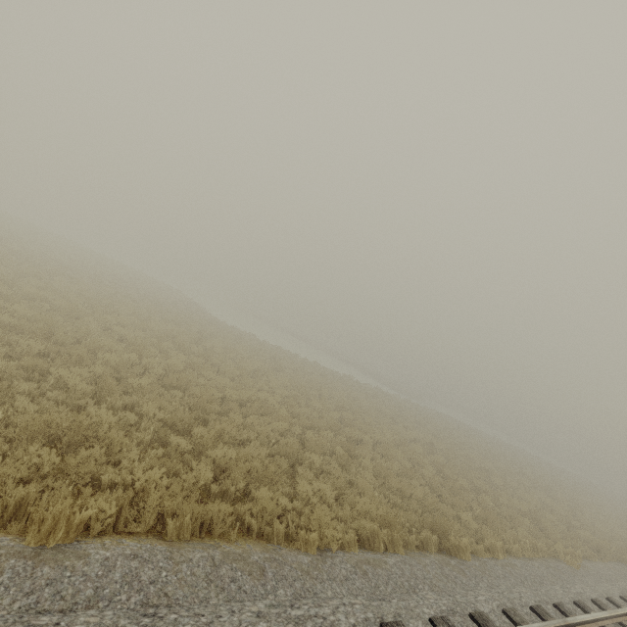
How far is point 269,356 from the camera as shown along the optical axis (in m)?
23.9

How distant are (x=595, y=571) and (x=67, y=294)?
896 inches

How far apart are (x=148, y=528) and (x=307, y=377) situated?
1840 centimetres

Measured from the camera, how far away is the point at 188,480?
583 cm

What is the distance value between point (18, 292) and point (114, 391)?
8.42 meters

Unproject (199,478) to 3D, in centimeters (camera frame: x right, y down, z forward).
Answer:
(-222, 320, 609)

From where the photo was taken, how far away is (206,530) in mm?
5184

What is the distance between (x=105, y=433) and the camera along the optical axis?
20.7ft

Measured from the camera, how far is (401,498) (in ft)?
32.5

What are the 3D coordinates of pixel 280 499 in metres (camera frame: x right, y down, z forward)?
(-0.70, 3.96, 6.69)

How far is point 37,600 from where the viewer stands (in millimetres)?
2986

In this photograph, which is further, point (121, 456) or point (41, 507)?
point (121, 456)

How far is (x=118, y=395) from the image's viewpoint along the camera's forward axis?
760 centimetres

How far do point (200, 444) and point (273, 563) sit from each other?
3.42 m

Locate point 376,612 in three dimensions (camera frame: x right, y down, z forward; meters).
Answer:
(0.90, 4.26, 4.46)

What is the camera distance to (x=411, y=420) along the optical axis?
2512 centimetres

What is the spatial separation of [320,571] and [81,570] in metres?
3.31

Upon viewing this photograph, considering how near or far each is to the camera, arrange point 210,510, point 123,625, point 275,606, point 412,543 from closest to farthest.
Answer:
point 123,625
point 275,606
point 210,510
point 412,543

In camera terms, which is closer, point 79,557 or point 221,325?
point 79,557

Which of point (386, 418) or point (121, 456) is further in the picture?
point (386, 418)

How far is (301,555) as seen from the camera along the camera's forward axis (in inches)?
203

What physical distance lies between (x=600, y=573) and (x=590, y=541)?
15.0 ft

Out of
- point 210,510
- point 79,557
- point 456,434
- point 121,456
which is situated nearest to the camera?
point 79,557
